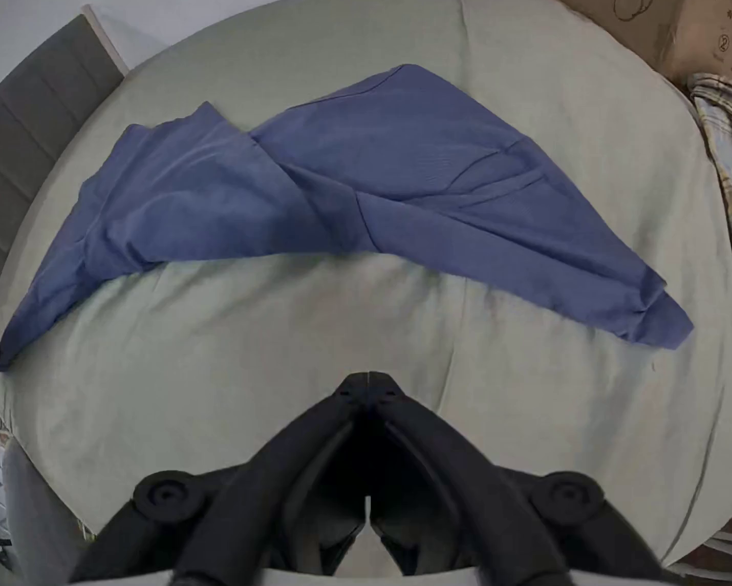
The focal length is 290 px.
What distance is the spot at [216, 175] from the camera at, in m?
0.217 m
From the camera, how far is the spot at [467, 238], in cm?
16.8 cm
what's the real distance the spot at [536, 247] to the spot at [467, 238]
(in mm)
46 mm
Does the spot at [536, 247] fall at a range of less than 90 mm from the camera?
Nope
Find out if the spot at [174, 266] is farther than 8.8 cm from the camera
Yep
